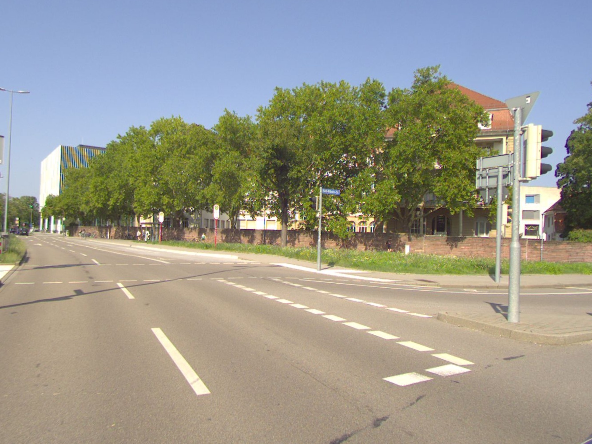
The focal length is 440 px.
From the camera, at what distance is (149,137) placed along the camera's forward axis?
212 feet

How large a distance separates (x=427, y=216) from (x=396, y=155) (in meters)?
16.2

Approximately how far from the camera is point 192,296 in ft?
31.5

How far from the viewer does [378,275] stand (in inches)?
731

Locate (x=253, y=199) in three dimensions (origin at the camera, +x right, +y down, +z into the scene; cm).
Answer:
(-510, -259, 5181)

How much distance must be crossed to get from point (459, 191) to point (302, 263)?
89.4 feet

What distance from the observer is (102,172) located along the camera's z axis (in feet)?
217

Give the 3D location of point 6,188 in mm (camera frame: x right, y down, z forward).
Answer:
(-23149, -2644, 32735)

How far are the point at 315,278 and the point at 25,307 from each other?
9.59 metres

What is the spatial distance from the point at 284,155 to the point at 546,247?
28.3m

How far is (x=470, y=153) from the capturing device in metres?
43.2

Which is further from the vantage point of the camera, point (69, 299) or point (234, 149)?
point (234, 149)

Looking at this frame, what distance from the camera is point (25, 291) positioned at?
31.1ft

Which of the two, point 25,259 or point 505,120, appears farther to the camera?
point 505,120

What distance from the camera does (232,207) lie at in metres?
51.7

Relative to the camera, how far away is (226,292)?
1064 centimetres

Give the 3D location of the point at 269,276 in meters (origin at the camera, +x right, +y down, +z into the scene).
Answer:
(-0.89, 1.73, 14.56)

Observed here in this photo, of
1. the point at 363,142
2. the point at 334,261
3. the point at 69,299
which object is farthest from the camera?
the point at 363,142

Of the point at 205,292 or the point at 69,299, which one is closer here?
the point at 69,299

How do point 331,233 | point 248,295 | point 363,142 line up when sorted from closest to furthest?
point 248,295 → point 331,233 → point 363,142

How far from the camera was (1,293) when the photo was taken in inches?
361

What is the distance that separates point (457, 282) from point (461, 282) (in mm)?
112

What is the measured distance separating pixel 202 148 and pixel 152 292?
150 feet
